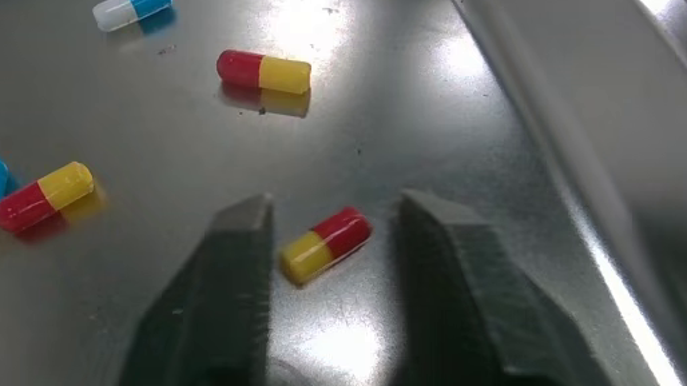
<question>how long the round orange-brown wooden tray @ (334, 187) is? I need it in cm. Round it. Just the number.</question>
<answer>Not in frame</answer>
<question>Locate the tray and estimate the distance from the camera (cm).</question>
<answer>(611, 176), 10 centimeters</answer>
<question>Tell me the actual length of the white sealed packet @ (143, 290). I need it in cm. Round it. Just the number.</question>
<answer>Can't see any white sealed packet</answer>
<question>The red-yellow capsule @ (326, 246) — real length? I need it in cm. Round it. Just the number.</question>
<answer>2</answer>
